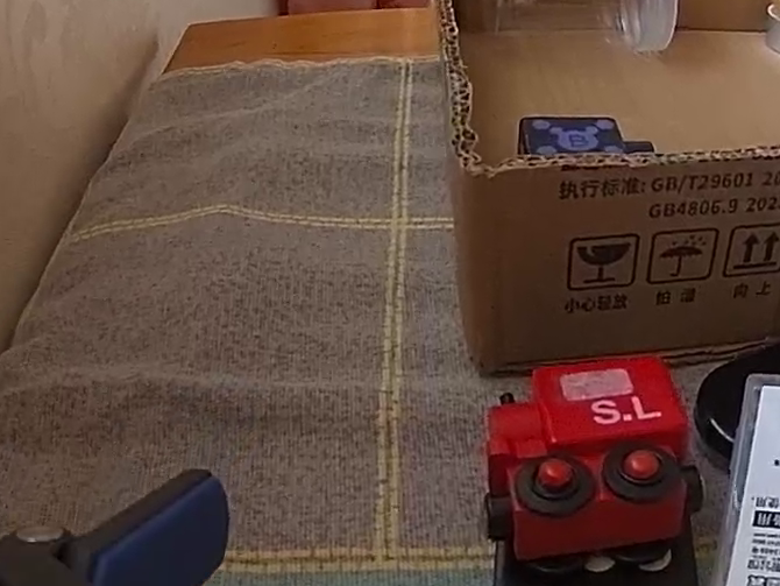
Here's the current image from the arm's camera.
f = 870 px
Input: Laying a cloth over one half of the frame, left or right, which half leaves the part of the cardboard box at 738,234 uncovered?
Output: left
Input: Hooking the cardboard box at 738,234 and towing it leftward across the picture would take it which way, away from the centre or toward the centre?
Output: toward the centre
